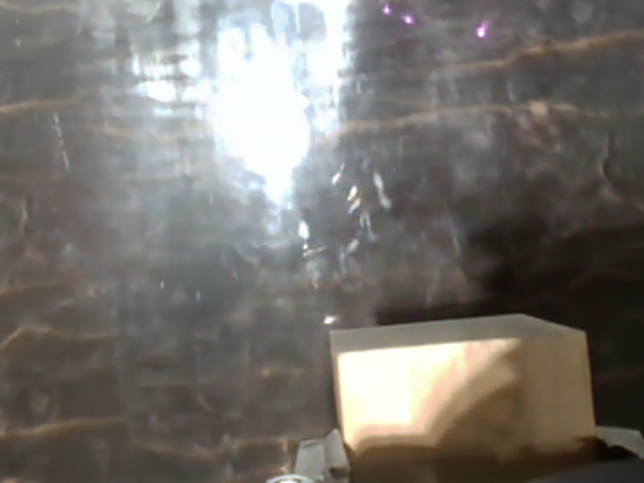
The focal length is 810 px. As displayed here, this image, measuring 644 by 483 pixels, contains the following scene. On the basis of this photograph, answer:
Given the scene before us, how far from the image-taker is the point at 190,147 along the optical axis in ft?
1.180

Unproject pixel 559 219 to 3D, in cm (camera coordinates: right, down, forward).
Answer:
(10.4, -1.0, 35.5)

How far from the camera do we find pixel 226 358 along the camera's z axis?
368 millimetres

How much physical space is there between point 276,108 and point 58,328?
141 millimetres

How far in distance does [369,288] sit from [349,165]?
56 mm

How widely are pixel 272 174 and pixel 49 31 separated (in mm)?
115

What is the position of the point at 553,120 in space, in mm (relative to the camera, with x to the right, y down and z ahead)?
(100, -52, 351)

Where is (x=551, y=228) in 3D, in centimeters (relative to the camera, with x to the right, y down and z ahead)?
(10.1, -0.6, 35.5)

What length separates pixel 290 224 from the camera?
1.184 ft

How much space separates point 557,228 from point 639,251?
1.45 inches

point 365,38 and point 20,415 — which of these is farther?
point 20,415

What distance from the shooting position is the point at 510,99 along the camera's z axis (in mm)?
351

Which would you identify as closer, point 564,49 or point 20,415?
point 564,49

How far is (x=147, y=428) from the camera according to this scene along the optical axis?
14.69 inches

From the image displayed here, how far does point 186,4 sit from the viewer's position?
354mm

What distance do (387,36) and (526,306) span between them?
133mm

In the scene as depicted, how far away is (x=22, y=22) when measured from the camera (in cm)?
35.8

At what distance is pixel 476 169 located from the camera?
1.163ft

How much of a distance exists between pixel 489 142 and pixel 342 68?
0.234 ft

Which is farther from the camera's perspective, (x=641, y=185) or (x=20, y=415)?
(x=20, y=415)

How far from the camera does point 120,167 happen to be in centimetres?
36.2
